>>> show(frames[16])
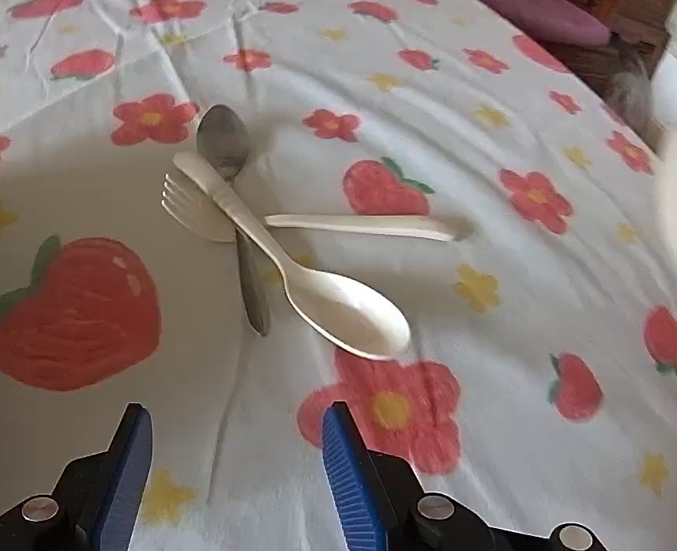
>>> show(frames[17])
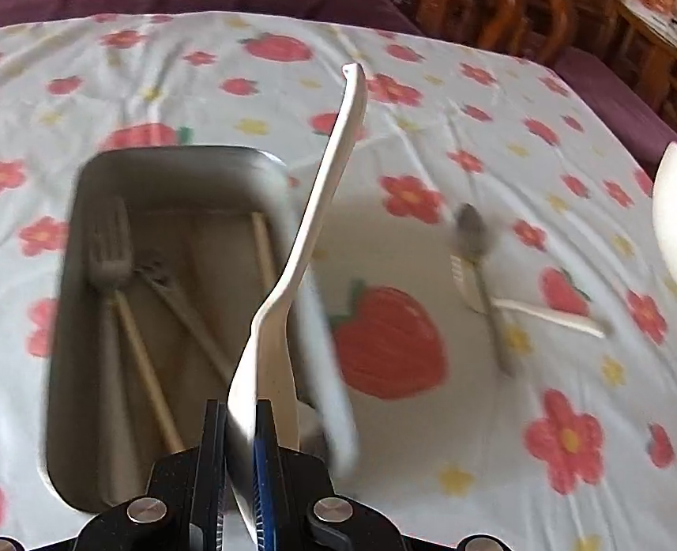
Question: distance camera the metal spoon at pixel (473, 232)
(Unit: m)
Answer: The distance from the camera to the metal spoon at pixel (473, 232) is 0.357 metres.

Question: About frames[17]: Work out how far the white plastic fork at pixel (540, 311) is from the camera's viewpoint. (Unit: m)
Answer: The camera sees the white plastic fork at pixel (540, 311) at a depth of 0.337 metres.

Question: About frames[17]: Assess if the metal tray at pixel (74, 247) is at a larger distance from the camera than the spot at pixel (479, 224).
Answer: No.

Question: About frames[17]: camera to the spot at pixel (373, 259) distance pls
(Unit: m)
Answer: Measured from the camera, the spot at pixel (373, 259) is 0.329 metres away.

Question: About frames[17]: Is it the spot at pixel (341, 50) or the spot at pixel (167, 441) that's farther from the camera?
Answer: Measured from the camera, the farther of the spot at pixel (341, 50) and the spot at pixel (167, 441) is the spot at pixel (341, 50).

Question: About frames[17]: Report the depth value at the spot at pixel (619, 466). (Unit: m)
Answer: The estimated depth of the spot at pixel (619, 466) from the camera is 0.273 metres.

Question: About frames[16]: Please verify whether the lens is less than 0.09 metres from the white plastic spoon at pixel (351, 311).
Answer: No.

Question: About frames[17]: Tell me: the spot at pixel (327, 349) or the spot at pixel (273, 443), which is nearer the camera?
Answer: Depth-wise, of the spot at pixel (327, 349) and the spot at pixel (273, 443), the nearer is the spot at pixel (273, 443).

